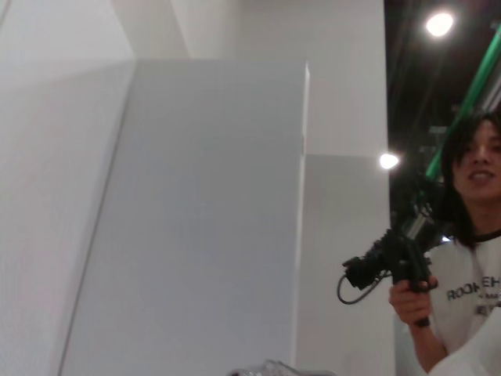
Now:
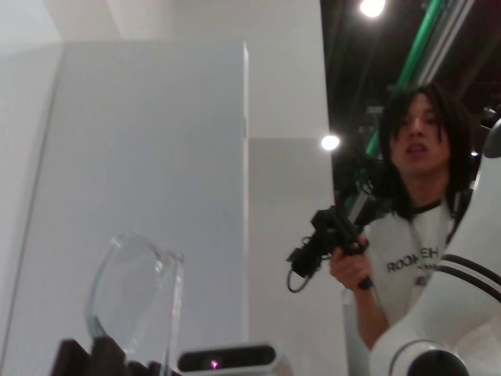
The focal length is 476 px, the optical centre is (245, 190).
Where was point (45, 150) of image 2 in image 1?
[115, 160]
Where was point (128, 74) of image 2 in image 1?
[194, 91]
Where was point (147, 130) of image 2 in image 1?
[208, 144]
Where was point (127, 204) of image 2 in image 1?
[186, 214]
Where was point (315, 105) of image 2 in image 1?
[375, 124]
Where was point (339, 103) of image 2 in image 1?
[399, 122]
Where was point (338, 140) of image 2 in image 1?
[397, 159]
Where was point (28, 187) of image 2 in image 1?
[98, 193]
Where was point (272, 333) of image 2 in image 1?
[319, 352]
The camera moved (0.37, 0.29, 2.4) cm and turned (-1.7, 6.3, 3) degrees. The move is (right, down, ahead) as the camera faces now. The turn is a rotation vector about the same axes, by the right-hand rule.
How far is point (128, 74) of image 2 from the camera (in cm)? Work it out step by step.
In image 1: (194, 91)
Lens distortion: small
Corrected for the turn = (194, 91) rotated by (1.7, -6.3, -3) degrees = (134, 78)
Parallax in x = 134 - 128 = 6 px, too small to triangulate
Estimated depth ~ 96.7 cm
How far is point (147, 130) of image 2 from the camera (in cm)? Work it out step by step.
In image 1: (208, 144)
Lens distortion: small
Corrected for the turn = (208, 144) rotated by (1.7, -6.3, -3) degrees = (152, 132)
Parallax in x = 152 - 147 = 5 px, too small to triangulate
Estimated depth ~ 91.4 cm
